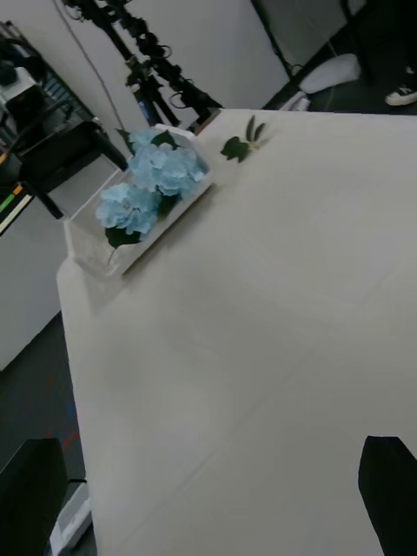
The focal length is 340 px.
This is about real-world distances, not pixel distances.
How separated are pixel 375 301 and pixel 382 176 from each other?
20.4 cm

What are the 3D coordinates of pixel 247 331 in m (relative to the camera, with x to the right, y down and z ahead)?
(0.059, 0.071, 0.468)

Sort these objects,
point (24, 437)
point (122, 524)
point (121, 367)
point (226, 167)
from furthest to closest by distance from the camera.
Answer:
1. point (24, 437)
2. point (226, 167)
3. point (121, 367)
4. point (122, 524)

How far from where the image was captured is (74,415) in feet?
6.290

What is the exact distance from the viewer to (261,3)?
230.7 cm

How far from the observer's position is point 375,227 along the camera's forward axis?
43.4 cm

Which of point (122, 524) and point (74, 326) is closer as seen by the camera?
point (122, 524)

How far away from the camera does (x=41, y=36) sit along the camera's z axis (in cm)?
192.4

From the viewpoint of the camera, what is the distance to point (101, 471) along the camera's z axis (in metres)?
0.484

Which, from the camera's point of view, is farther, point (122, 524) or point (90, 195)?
point (90, 195)

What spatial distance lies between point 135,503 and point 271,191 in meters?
0.526

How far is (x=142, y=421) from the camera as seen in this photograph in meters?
0.490

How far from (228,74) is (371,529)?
2782mm

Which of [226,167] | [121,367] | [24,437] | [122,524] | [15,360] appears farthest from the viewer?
[15,360]

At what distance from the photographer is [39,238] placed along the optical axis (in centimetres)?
248.1

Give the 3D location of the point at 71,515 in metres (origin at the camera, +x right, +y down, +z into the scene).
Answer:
(-0.554, 0.990, 1.413)

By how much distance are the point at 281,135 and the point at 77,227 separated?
1.842 ft

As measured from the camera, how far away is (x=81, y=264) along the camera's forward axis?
72.9cm

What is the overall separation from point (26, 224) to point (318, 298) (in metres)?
2.451

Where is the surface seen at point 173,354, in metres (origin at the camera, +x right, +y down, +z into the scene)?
(-0.048, 0.118, 0.531)

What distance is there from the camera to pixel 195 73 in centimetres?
238.3

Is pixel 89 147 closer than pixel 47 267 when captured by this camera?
Yes

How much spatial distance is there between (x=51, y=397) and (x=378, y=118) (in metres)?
2.287
